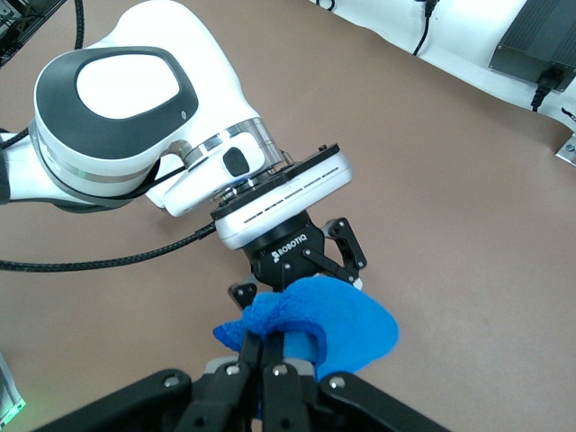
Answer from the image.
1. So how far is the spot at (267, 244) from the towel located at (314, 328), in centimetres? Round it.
15cm
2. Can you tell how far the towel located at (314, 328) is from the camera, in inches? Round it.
6in
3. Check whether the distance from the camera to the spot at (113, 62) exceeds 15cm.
yes
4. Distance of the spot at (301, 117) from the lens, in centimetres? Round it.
65cm
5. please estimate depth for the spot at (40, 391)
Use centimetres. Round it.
60cm
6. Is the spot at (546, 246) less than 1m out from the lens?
yes
